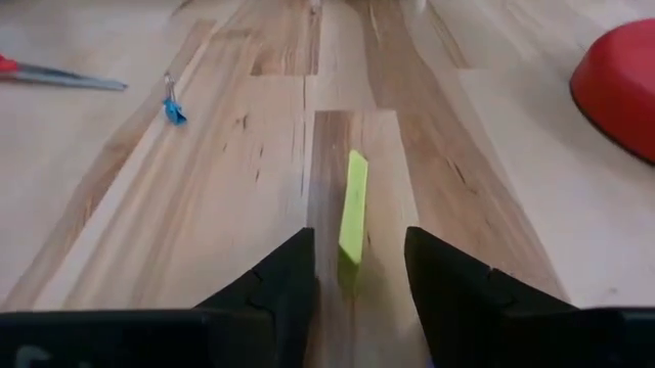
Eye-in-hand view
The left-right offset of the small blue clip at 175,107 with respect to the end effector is 9.4 centimetres to the left.
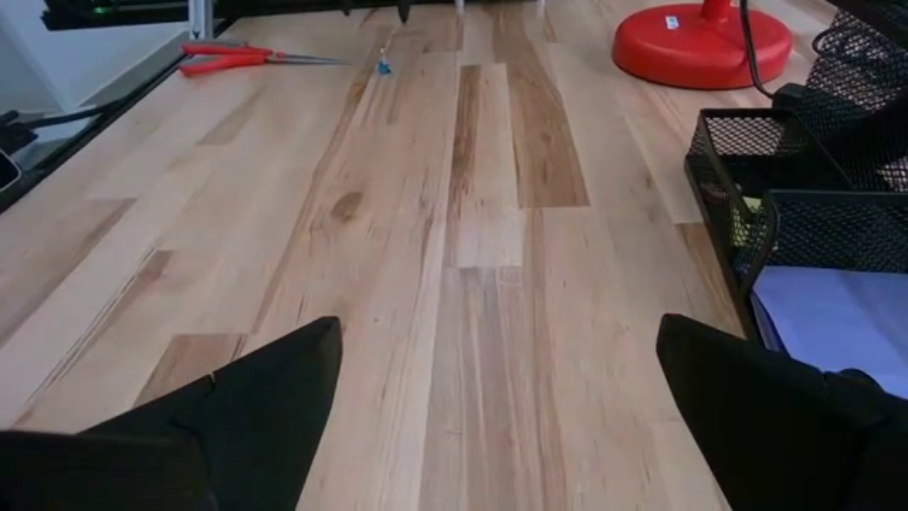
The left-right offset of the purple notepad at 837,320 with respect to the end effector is 14.6 centimetres to the right.
